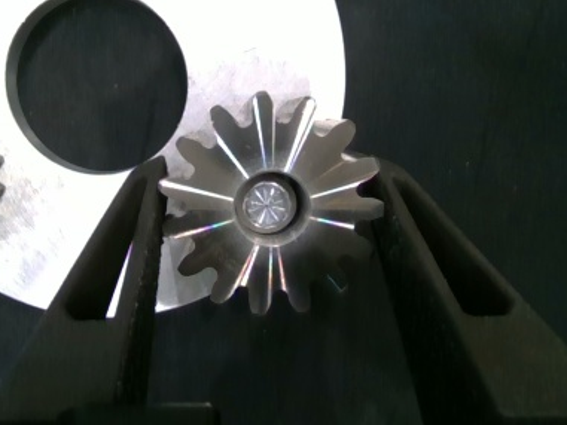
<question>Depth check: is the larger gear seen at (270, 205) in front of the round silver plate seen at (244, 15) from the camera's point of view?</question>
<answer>yep</answer>
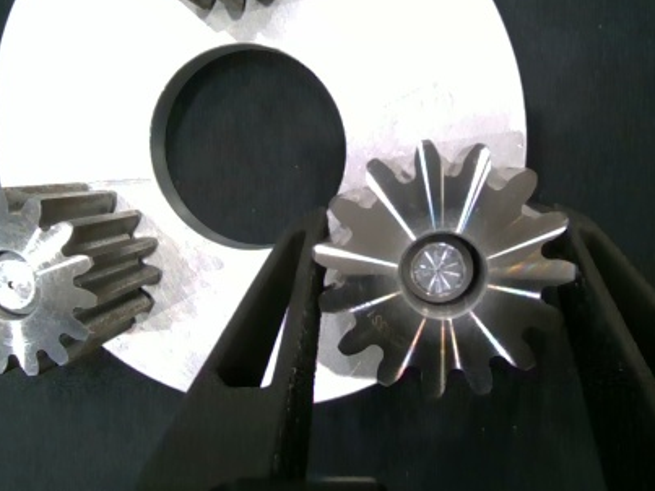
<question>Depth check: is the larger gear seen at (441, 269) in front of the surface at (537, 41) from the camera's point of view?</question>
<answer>yep</answer>
